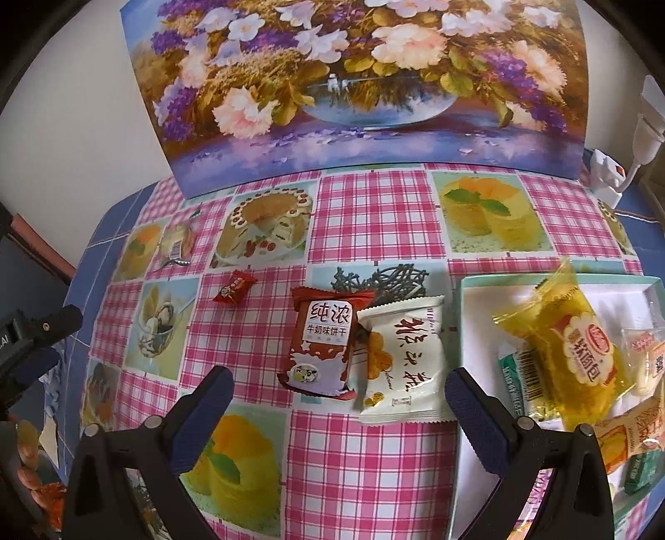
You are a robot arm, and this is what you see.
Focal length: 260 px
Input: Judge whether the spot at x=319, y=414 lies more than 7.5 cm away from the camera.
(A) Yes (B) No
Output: A
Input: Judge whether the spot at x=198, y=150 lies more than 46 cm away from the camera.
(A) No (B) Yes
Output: A
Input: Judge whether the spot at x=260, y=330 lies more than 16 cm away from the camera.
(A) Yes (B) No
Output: A
